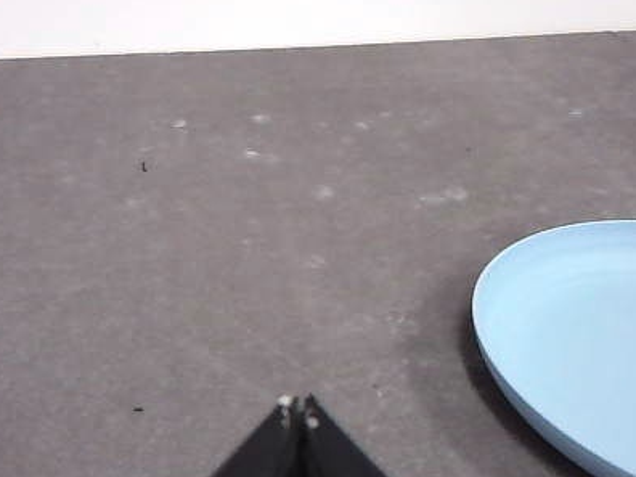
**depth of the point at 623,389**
31.2 cm.

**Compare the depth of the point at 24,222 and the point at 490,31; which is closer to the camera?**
The point at 24,222.

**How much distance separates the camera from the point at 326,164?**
51.6 cm.

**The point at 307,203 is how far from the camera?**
46.5 cm.

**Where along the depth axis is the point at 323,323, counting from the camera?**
35.2 cm.

